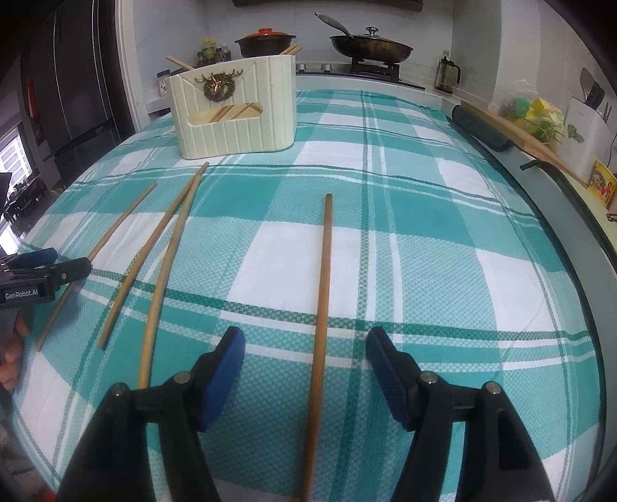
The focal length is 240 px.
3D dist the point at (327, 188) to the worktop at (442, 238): 11.0 cm
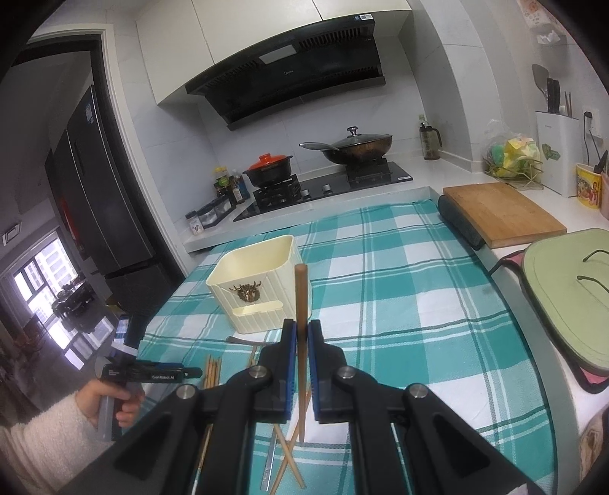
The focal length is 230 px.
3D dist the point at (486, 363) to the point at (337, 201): 65.3 cm
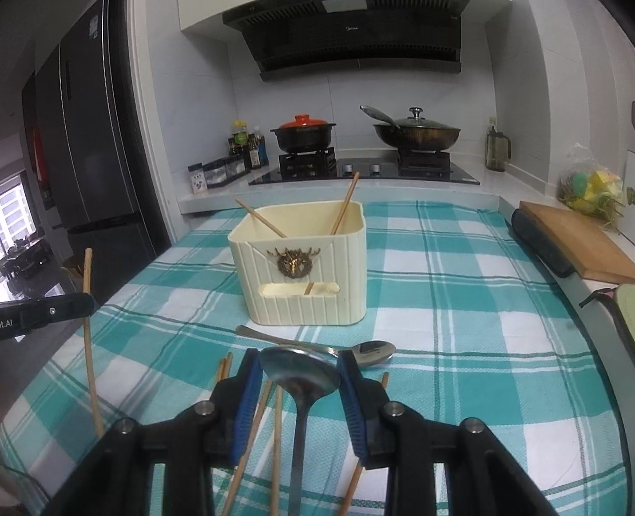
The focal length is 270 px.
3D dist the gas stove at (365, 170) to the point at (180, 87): 75.4 cm
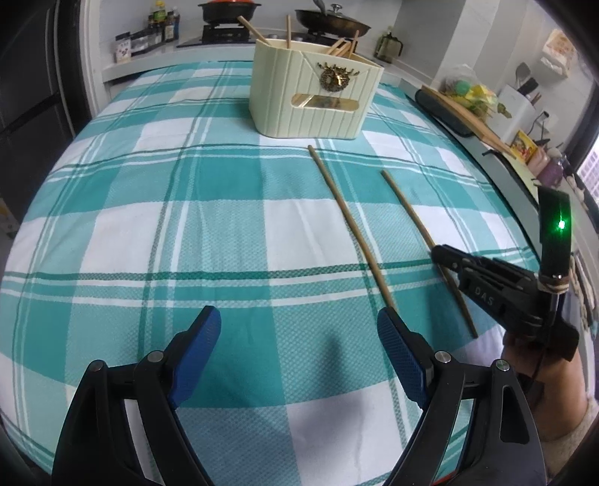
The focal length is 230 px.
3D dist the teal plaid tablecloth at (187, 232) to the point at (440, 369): 19.2 cm
